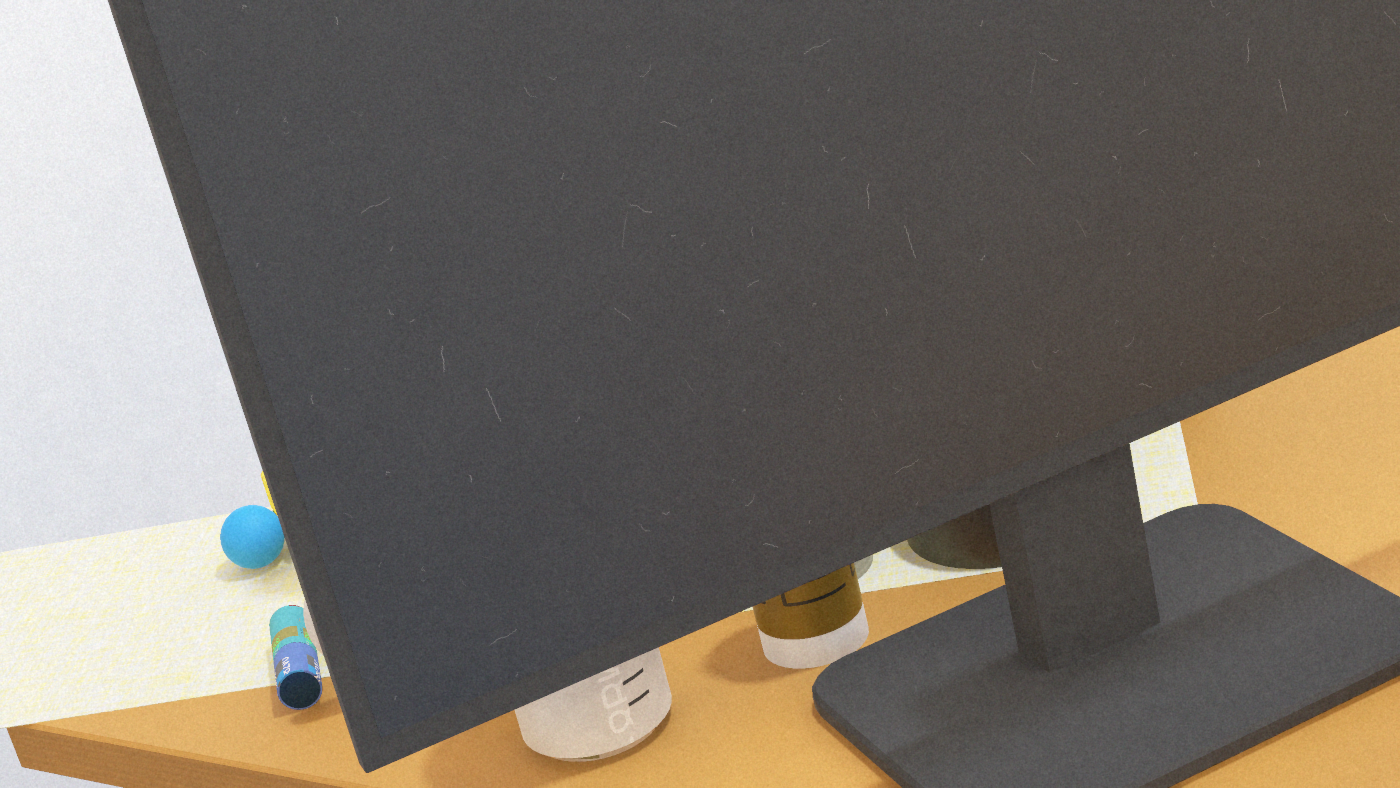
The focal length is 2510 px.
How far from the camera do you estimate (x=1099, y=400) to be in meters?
0.996

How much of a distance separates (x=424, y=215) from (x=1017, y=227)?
0.237 m

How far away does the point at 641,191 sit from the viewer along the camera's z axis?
88.6cm

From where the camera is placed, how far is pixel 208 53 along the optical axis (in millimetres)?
808

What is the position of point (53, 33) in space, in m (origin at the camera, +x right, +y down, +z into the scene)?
(-0.406, -0.226, 1.578)

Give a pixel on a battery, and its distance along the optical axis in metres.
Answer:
(294,659), 1.175 metres

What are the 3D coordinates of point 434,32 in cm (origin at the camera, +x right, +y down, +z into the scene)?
(-8.8, -12.0, 83.8)

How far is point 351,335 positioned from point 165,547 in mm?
556

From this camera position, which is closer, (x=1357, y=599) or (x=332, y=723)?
(x=1357, y=599)

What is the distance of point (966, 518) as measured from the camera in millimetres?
1141

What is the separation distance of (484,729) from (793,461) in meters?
0.252

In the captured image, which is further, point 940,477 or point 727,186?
point 940,477

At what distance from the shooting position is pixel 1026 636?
41.20 inches

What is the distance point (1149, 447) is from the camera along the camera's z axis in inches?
48.10

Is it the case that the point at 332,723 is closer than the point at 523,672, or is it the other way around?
the point at 523,672

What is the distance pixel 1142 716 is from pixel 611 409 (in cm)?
25.6

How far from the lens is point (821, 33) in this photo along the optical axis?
2.945 ft

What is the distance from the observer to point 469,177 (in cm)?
85.8
